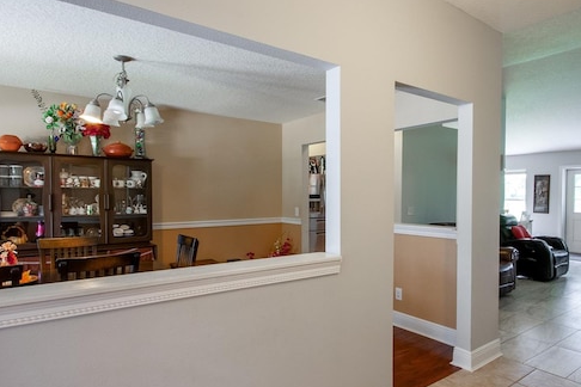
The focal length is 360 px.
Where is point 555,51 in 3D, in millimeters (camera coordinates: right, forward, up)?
(2490, 3205, 1328)

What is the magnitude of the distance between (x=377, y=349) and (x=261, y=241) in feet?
11.8

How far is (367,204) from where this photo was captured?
2.00 m

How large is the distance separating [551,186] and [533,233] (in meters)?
1.28

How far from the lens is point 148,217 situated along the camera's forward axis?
428 centimetres

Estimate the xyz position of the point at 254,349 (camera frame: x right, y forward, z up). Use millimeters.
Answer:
(-163, 1633, -720)

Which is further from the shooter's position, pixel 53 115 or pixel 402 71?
pixel 53 115

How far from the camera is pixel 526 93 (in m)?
4.44

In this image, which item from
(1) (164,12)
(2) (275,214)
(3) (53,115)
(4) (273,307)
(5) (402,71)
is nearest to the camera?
(1) (164,12)

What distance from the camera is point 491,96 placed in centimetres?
269

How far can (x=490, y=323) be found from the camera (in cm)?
270

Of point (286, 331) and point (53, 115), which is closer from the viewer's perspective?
point (286, 331)

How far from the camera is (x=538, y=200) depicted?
859 cm

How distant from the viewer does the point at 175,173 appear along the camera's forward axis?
481cm

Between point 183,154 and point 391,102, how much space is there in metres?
3.39

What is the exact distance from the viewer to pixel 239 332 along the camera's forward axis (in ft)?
5.25

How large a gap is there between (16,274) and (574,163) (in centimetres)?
1025

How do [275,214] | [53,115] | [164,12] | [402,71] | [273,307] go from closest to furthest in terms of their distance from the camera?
[164,12] → [273,307] → [402,71] → [53,115] → [275,214]

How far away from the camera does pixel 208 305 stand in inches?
60.1

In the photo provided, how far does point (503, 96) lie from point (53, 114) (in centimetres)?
520

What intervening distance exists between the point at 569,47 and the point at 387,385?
331 cm

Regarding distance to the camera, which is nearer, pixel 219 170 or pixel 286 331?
pixel 286 331

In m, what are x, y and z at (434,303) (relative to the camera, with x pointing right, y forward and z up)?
(1.33, 3.14, -1.02)
